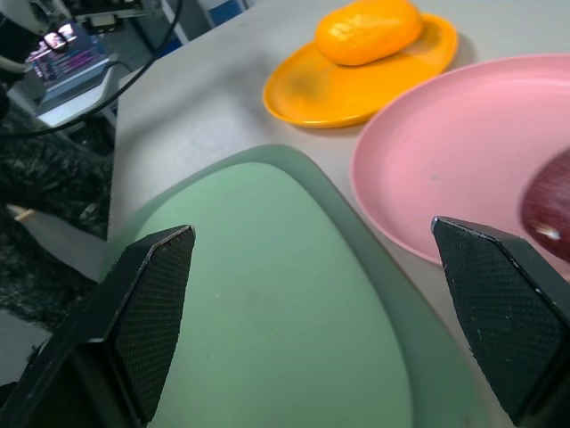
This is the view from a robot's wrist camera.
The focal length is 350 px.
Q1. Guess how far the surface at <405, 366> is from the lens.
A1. approx. 16.8 centimetres

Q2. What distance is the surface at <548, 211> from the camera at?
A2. approx. 15.9 centimetres

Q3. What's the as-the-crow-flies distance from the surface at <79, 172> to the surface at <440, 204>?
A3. approx. 95.8 centimetres

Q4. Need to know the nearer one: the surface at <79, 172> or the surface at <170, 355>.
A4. the surface at <170, 355>

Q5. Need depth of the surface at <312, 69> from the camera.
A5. approx. 40.5 centimetres

